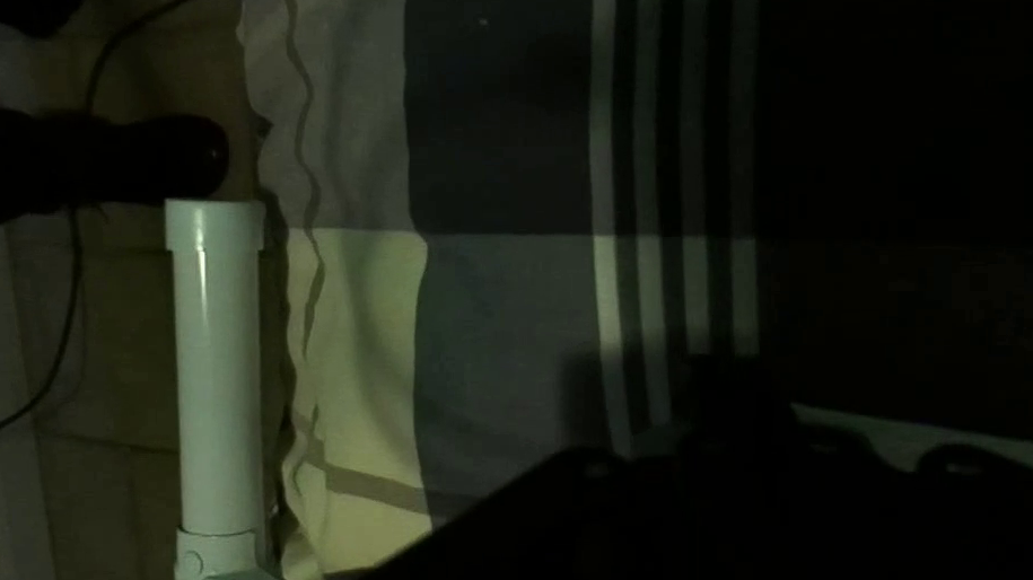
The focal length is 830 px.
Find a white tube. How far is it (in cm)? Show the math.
Pixel: (213, 228)
Opposite edges: (214, 202), (217, 535)
Size in the image = √((217 − 214)² + (535 − 202)²) = 333 px
Physical size ≈ 12.1 cm
Depth = focal length × physical size / size in the image = 830 × 12.1 / 333 = 30.2 cm
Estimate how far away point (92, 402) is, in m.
1.251
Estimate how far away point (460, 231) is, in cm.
20.8
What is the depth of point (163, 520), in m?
1.254
